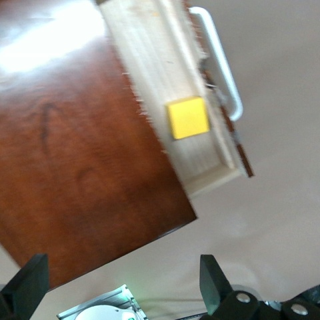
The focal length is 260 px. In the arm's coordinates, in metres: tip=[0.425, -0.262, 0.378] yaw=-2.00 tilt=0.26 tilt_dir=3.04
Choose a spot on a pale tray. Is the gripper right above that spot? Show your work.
Pale tray: at (152, 60)
Spot straight below the gripper: (120, 166)
Error right in the image ≈ 0.053 m
Error up in the image ≈ 0.130 m
Image right, in the arm's axes = (cos(yaw), sin(yaw)) = (cos(-2.00), sin(-2.00)) = (-0.416, -0.909)
Image up, in the arm's axes = (-sin(yaw), cos(yaw)) = (0.909, -0.416)
Move = error right · image right + error up · image up = 0.053 · (-0.416, -0.909) + 0.130 · (0.909, -0.416) = (0.096, -0.102) m
Goal = tip + move = (0.425, -0.262) + (0.096, -0.102) = (0.521, -0.364) m
Length of the move = √(0.096² + (-0.102)²) = 0.140 m
Lined up (within 0.02 m)? 0.140 ≥ 0.02, so no
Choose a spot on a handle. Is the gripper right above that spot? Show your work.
Handle: at (219, 60)
Spot straight below the gripper: (120, 166)
Error right in the image ≈ 0.144 m
Error up in the image ≈ 0.127 m
Image right, in the arm's axes = (cos(yaw), sin(yaw)) = (cos(-2.00), sin(-2.00)) = (-0.416, -0.909)
Image up, in the arm's axes = (-sin(yaw), cos(yaw)) = (0.909, -0.416)
Move = error right · image right + error up · image up = 0.144 · (-0.416, -0.909) + 0.127 · (0.909, -0.416) = (0.056, -0.184) m
Goal = tip + move = (0.425, -0.262) + (0.056, -0.184) = (0.481, -0.446) m
Length of the move = √(0.056² + (-0.184)²) = 0.192 m
Lined up (within 0.02 m)? 0.192 ≥ 0.02, so no
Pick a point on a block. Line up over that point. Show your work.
Block: at (188, 118)
Spot straight below the gripper: (120, 166)
Error right in the image ≈ 0.102 m
Error up in the image ≈ 0.049 m
Image right, in the arm's axes = (cos(yaw), sin(yaw)) = (cos(-2.00), sin(-2.00)) = (-0.416, -0.909)
Image up, in the arm's axes = (-sin(yaw), cos(yaw)) = (0.909, -0.416)
Move = error right · image right + error up · image up = 0.102 · (-0.416, -0.909) + 0.049 · (0.909, -0.416) = (0.002, -0.113) m
Goal = tip + move = (0.425, -0.262) + (0.002, -0.113) = (0.427, -0.375) m
Length of the move = √(0.002² + (-0.113)²) = 0.113 m
Lined up already (within 0.02 m)? 0.113 ≥ 0.02, so no
